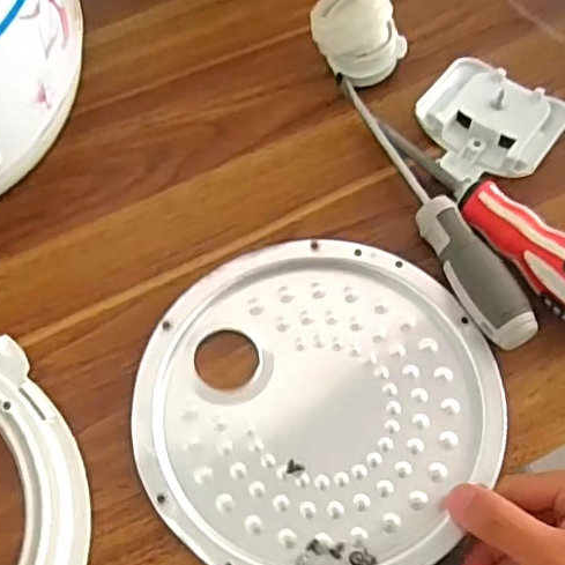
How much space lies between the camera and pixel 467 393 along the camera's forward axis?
339mm

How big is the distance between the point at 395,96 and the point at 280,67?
0.070 m

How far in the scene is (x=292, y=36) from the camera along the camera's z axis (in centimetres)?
44.5

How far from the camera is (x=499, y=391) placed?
0.334 m

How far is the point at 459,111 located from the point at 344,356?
0.530 ft

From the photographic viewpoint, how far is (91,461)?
1.088 feet

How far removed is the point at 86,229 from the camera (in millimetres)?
392

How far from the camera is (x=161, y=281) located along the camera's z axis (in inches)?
14.76

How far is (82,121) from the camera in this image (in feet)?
1.381

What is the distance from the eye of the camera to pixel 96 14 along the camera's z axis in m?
0.458

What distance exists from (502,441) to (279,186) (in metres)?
0.186

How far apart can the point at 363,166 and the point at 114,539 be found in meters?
0.240

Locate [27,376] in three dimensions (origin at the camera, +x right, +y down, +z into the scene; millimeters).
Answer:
(-128, 49, 351)

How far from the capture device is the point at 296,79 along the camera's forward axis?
0.431 metres

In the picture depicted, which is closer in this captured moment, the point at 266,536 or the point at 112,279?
the point at 266,536

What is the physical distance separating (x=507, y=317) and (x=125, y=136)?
9.30 inches

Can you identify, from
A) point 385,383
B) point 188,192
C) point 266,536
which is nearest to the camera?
point 266,536

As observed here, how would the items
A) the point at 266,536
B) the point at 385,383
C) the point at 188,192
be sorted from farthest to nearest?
the point at 188,192, the point at 385,383, the point at 266,536

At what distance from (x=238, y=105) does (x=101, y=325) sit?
154 mm

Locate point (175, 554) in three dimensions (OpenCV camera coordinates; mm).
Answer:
(-51, 129, 310)

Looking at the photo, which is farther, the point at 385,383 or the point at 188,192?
the point at 188,192

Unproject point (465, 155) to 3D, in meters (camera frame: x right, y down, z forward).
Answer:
(0.105, -0.069, 0.404)
